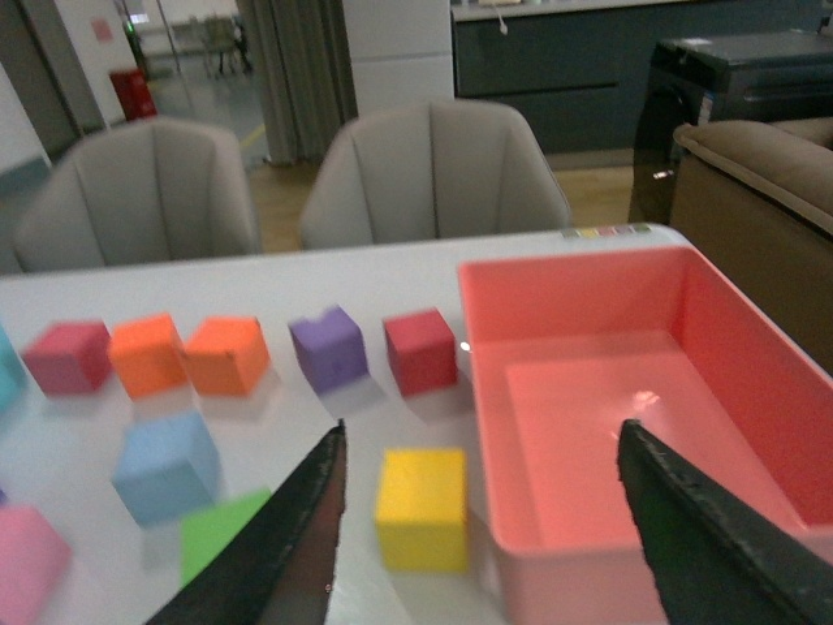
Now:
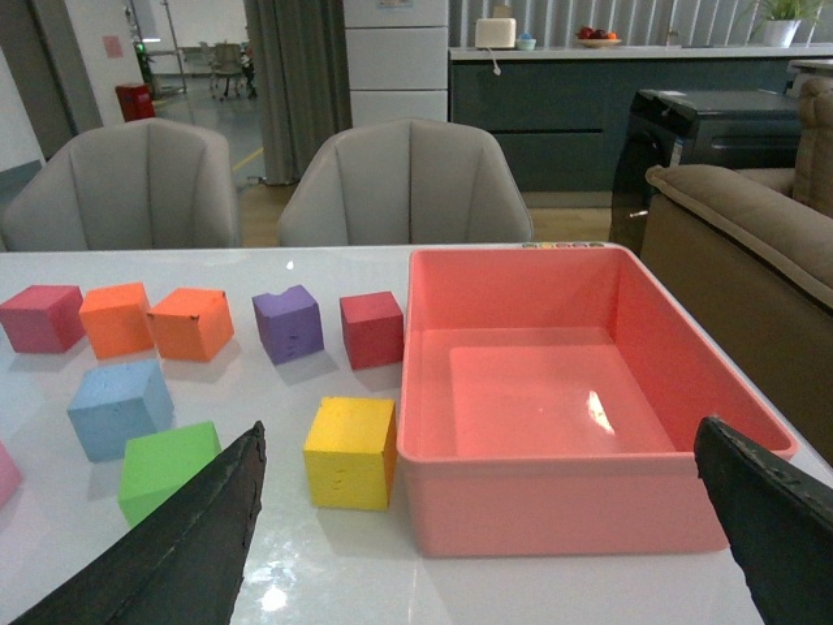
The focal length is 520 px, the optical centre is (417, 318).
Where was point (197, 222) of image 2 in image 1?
[214, 228]
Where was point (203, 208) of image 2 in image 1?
[219, 213]
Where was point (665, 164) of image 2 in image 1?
[694, 121]
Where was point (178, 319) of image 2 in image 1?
[214, 358]
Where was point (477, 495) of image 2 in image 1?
[583, 578]
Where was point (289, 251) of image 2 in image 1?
[316, 259]
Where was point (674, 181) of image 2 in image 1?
[706, 141]
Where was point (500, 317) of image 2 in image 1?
[555, 326]
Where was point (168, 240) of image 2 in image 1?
[185, 246]
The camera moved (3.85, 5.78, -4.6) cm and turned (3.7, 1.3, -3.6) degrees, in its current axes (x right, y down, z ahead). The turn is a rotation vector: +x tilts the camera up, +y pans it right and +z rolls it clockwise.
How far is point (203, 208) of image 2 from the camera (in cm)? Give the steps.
Match in image 1: (219, 213)
Lens distortion: small
Without the rotation = (219, 213) rotated by (-3.7, -1.3, 3.6) degrees = (214, 234)
Disparity in y = 234 - 208 = 26 px
Pixels from centre = 234 - 318 = -84 px
Depth = (focal length * move down - pixels from centre * move ahead) / disparity = (520 * 5.78 - (-84) * (-4.6)) / 26 = (3005.6 - 386.4) / 26 = 2619.2 / 26 = 100.7 cm
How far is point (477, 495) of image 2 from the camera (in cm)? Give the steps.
Match in image 1: (583, 578)
Lens distortion: small
Without the rotation = (583, 578) rotated by (-3.7, -1.3, 3.6) degrees = (558, 629)
Disparity in y = 629 - 495 = 134 px
Pixels from centre = 629 - 318 = 311 px
Depth = (focal length * move down - pixels from centre * move ahead) / disparity = (520 * 5.78 - 311 * (-4.6)) / 134 = (3005.6 - (-1430.6)) / 134 = 4436.2 / 134 = 33.1 cm
